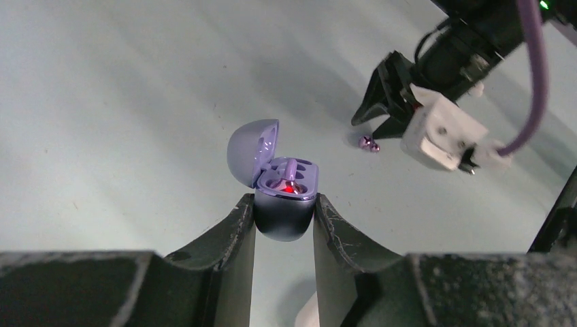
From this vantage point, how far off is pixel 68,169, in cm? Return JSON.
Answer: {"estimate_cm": 29.8}
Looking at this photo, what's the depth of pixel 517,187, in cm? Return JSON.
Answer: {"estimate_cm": 42.6}
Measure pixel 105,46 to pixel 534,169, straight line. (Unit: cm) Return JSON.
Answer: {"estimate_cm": 62.2}
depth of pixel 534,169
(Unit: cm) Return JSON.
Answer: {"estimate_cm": 44.4}
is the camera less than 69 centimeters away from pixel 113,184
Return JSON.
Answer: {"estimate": true}
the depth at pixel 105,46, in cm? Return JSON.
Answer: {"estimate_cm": 34.8}
